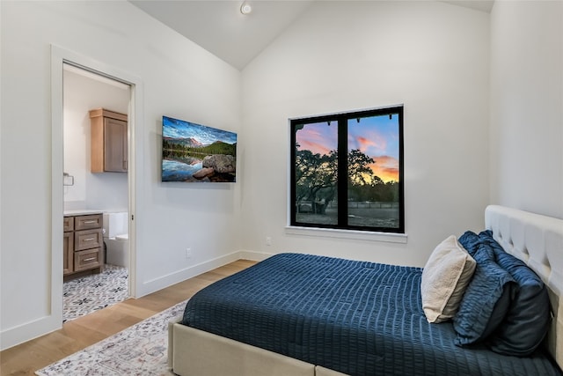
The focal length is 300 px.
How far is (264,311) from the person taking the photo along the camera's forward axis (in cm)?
165

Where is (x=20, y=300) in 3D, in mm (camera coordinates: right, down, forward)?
(-1962, 847, 2273)

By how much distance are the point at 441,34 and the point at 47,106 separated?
158 inches

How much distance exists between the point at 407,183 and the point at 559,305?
2656 mm

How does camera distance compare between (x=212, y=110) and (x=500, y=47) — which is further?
(x=212, y=110)

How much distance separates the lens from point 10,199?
221cm

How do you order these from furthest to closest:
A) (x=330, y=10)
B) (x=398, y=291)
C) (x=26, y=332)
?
(x=330, y=10)
(x=26, y=332)
(x=398, y=291)

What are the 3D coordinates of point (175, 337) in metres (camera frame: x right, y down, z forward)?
(-0.65, 0.92, 1.86)

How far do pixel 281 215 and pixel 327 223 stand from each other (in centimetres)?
68

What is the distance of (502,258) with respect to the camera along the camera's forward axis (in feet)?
5.06

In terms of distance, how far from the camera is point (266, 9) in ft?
12.8

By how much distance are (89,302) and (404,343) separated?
3.07 meters

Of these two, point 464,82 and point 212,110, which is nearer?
point 464,82

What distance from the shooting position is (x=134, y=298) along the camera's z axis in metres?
3.14

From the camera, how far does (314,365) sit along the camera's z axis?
147cm

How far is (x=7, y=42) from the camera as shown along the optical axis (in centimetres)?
220

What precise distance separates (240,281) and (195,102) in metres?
2.65

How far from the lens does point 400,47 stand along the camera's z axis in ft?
12.1

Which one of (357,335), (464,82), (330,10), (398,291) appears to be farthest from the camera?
(330,10)

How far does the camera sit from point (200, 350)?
5.80 feet

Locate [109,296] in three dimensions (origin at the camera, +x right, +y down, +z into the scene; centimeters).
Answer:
(-184, 115, 323)

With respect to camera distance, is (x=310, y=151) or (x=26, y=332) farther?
(x=310, y=151)

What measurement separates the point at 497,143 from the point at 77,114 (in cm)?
538
